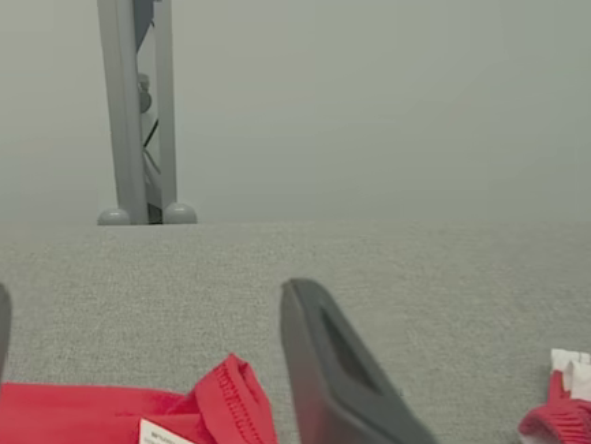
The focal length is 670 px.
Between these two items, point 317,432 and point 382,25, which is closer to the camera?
point 317,432

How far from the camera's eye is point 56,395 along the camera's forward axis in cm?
27.9

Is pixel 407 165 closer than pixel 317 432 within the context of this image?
No

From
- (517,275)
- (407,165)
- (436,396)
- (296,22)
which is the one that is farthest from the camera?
(407,165)

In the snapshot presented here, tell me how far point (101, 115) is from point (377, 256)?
395 millimetres

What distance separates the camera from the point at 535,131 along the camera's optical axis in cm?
78.7

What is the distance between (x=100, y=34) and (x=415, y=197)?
38.9 centimetres

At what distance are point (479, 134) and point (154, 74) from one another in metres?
0.35

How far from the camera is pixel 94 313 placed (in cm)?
35.7

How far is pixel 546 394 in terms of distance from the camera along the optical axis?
1.102 ft

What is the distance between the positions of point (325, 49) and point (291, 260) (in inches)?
13.79

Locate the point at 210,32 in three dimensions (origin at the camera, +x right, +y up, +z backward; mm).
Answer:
(-88, 194, -693)

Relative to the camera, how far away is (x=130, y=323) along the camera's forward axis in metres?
0.35

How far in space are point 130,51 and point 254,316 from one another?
16.61 inches

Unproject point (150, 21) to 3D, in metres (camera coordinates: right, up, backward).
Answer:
(-0.149, 0.207, -0.683)

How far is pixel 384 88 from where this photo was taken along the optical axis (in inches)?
29.22

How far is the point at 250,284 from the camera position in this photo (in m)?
0.40

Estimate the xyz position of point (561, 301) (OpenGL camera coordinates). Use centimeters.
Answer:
(14.2, -4.4, -41.3)

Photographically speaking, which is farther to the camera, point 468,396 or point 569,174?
point 569,174

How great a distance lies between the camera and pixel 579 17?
73.6 cm

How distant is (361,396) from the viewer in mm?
87

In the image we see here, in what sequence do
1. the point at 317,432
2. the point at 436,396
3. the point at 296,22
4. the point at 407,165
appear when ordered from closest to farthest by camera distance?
the point at 317,432, the point at 436,396, the point at 296,22, the point at 407,165

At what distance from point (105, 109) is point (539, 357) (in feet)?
1.66
